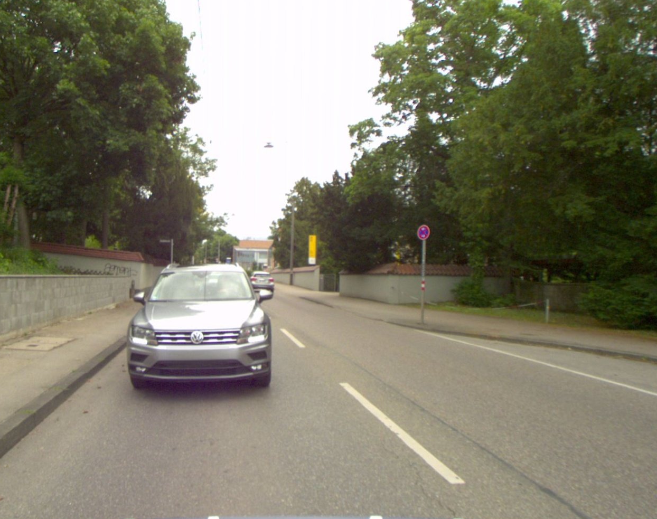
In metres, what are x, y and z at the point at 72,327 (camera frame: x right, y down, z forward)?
(-6.47, 1.71, 10.94)

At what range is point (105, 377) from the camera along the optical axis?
689cm

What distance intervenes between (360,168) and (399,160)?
2.64 m

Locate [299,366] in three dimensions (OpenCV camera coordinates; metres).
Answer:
(-0.57, 1.79, 8.08)

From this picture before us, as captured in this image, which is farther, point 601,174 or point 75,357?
point 601,174

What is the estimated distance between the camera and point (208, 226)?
3675 centimetres

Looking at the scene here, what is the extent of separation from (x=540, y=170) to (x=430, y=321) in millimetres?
6391

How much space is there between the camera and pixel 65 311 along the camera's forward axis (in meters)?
11.2

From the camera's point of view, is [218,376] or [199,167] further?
[199,167]

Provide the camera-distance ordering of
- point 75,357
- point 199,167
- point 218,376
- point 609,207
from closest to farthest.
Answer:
point 218,376 < point 75,357 < point 609,207 < point 199,167

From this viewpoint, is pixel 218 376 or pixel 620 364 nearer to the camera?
pixel 218 376

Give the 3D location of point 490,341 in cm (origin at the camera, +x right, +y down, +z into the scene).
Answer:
(373, 206, 1308)

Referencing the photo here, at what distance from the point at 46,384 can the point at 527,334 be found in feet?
41.7

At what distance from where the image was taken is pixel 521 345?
12.5 metres

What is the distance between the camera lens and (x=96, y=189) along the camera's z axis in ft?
57.7

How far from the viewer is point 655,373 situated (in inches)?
400

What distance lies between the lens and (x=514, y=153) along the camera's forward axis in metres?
15.7

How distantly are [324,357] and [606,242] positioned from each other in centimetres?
1066

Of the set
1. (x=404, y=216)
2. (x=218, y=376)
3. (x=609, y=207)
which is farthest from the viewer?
(x=404, y=216)

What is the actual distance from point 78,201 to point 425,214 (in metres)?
17.4

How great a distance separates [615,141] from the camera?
46.9 feet

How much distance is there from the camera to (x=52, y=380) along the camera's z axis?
5.91m

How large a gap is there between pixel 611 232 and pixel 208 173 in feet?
90.0
